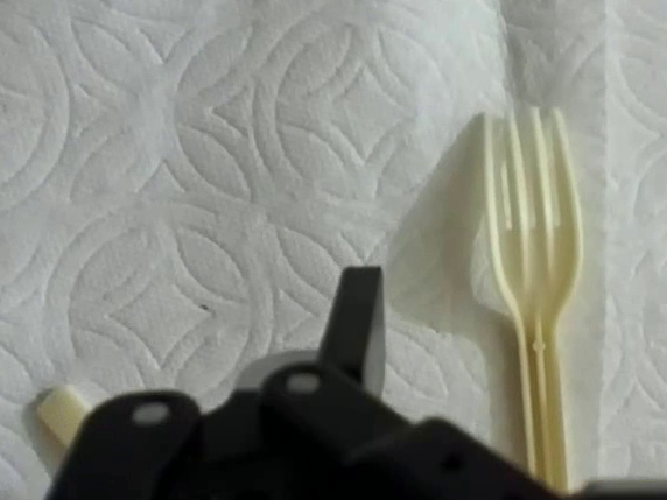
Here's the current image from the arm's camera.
Looking through the camera, the fork located at <538, 274> is about 22 centimeters away.
Looking through the camera, the surface at <432, 373> is about 23 centimeters away.
Looking through the camera, the surface at <203, 246> is about 23 centimeters away.
Looking through the camera, the surface at <171, 324> is about 24 centimeters away.
Looking through the camera, the surface at <105, 190> is about 23 centimeters away.
Looking through the camera, the surface at <412, 395> is about 23 centimeters away.
